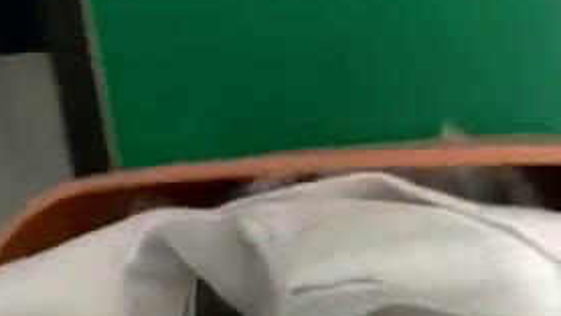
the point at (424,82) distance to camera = 22.9 centimetres
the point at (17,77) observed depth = 128.4 centimetres
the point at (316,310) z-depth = 9.2 centimetres
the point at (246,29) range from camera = 24.4 centimetres
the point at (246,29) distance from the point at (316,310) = 16.8 centimetres
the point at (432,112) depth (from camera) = 23.0 centimetres
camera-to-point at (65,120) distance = 27.5 centimetres
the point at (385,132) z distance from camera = 23.6 centimetres
